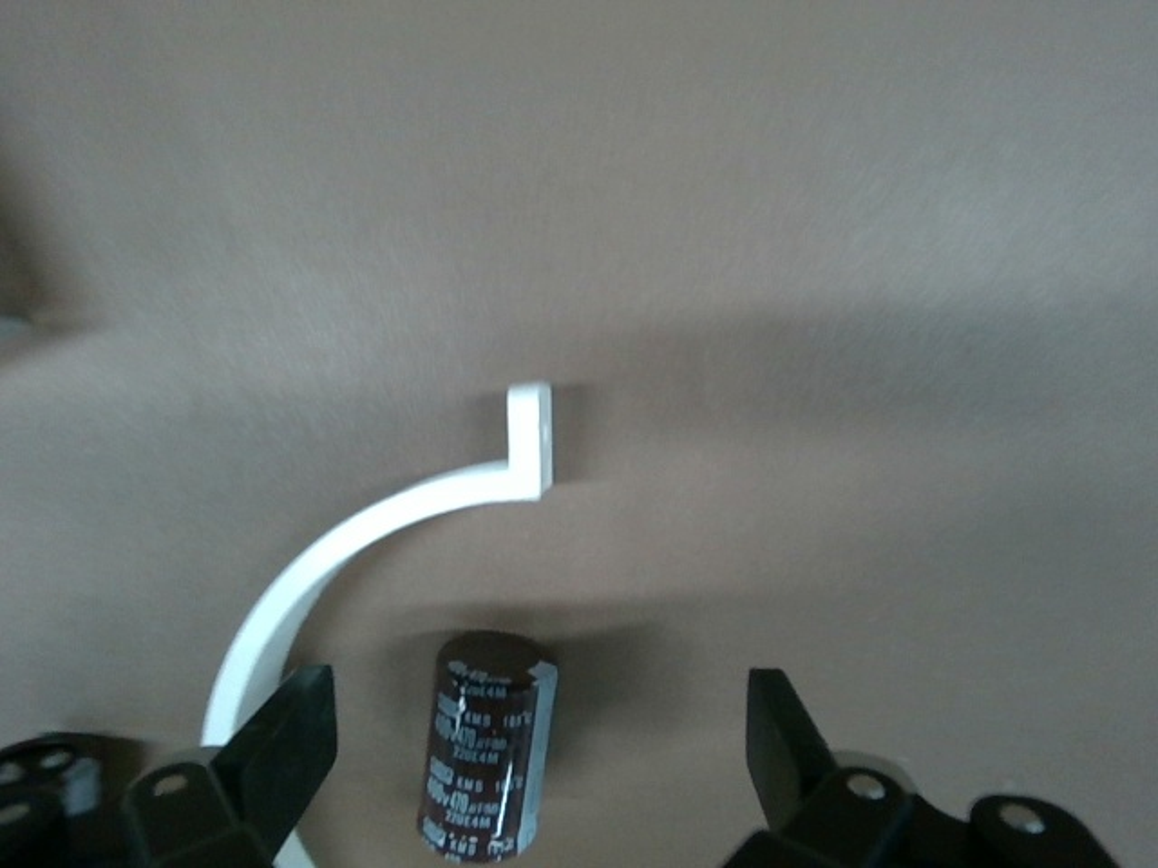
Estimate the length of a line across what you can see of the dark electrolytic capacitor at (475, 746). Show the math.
True span ~ 2.8 cm
Edges: (428, 741), (544, 755)
Span in the image = sqrt((544 - 428)**2 + (755 - 741)**2) = 117 px
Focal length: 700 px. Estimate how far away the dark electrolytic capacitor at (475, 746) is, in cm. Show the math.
Distance = focal length * true span / span in the image = 700 * 2.8 / 117 = 16.8 cm
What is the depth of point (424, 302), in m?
0.177
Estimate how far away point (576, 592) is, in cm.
18.6
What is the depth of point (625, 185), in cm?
17.2
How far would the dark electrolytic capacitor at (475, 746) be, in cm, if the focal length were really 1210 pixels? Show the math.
Distance = focal length * true span / span in the image = 1210 * 2.8 / 117 = 29.0 cm
